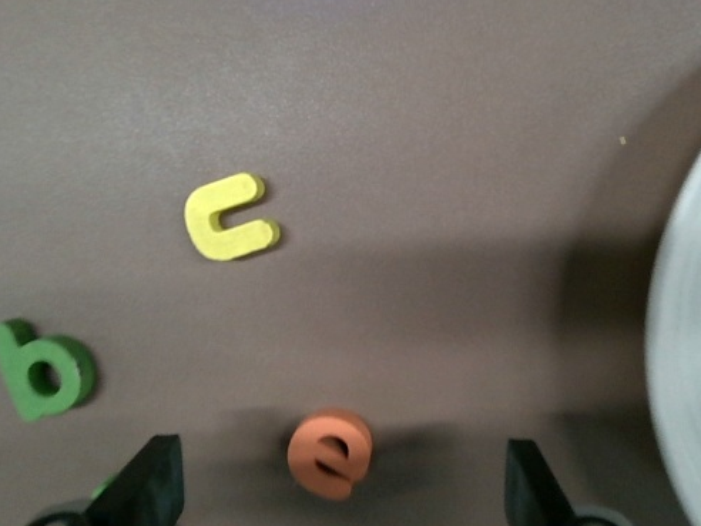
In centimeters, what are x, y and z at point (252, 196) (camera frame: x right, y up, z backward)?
(-2.9, 2.0, -16.5)

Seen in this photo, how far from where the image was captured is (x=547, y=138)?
15.9 cm

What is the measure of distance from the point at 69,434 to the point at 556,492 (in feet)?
0.506

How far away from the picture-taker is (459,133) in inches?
6.39

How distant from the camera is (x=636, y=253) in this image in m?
0.159

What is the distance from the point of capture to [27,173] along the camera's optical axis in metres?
0.179

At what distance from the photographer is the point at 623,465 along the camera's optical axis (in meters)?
0.167

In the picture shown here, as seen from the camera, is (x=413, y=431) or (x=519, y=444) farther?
(x=413, y=431)

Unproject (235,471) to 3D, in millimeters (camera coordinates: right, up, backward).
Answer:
(-37, -68, -183)

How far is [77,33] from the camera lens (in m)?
0.172

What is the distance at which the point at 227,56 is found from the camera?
6.60 inches

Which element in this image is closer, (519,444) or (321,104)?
(519,444)

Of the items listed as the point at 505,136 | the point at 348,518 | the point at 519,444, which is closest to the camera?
the point at 519,444

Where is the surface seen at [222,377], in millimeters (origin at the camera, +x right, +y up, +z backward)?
(-40, -36, -179)

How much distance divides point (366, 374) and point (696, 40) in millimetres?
139

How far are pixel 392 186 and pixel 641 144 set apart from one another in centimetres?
7.5

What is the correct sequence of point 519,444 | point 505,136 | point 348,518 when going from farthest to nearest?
point 348,518, point 505,136, point 519,444

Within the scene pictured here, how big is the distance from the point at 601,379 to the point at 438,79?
4.10 inches

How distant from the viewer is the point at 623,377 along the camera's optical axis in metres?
0.164

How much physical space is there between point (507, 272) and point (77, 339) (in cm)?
13.9

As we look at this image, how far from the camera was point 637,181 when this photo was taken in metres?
0.157
